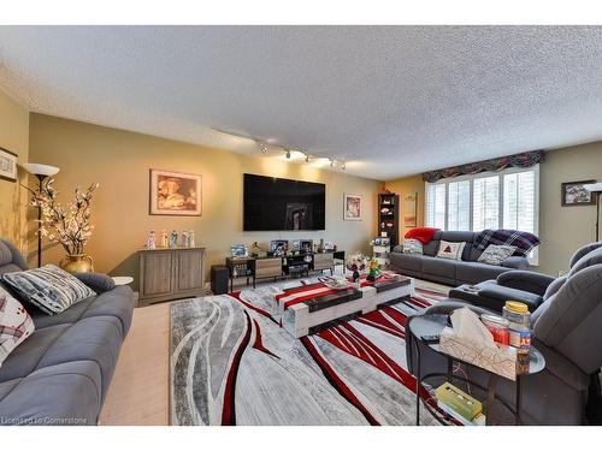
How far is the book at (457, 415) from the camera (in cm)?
104.2
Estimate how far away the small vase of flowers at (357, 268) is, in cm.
293.9
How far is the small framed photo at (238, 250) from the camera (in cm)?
392.8
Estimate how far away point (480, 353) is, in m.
0.95
